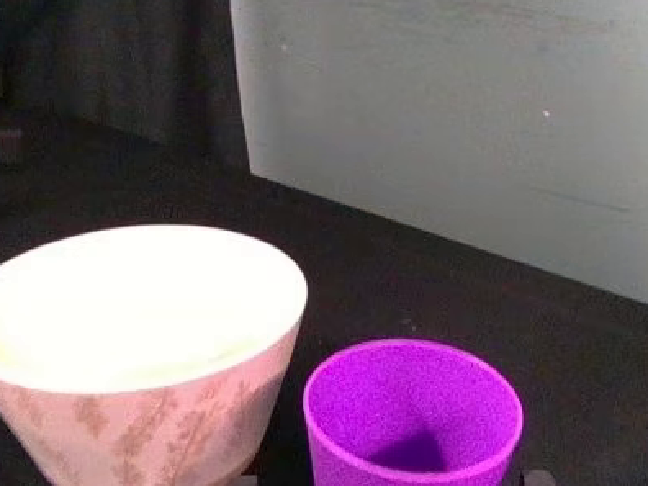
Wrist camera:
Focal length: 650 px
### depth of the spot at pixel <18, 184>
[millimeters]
Approximately 594 millimeters

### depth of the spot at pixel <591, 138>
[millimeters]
Approximately 688 millimeters

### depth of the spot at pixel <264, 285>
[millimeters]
Approximately 298 millimeters

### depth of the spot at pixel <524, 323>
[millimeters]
Approximately 386 millimeters

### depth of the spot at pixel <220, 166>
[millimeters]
Approximately 643 millimeters

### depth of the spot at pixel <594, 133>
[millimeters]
Approximately 684 millimeters

